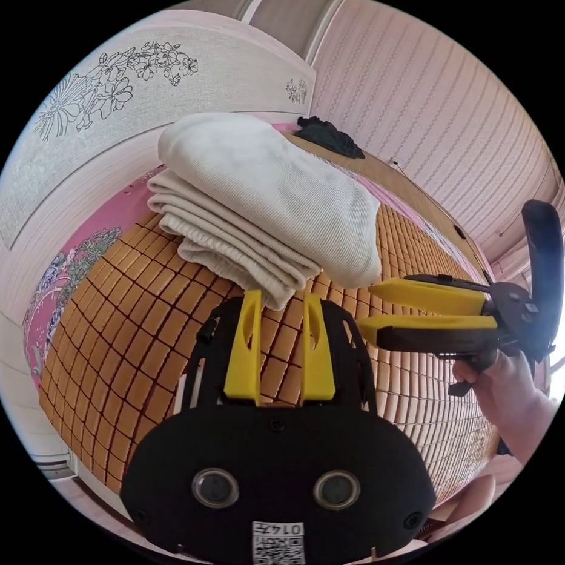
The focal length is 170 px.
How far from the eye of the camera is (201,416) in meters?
0.04

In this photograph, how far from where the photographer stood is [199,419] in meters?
0.04

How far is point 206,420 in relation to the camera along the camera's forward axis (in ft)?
0.14

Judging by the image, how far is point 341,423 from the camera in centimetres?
4.2

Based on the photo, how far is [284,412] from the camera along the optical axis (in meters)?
0.05

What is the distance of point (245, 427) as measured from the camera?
0.04 m

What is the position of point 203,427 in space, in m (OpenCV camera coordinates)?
(-0.027, 0.047, 0.040)

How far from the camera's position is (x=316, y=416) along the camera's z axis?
4.5 cm

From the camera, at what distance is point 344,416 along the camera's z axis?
0.145ft

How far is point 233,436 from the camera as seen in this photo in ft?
0.13
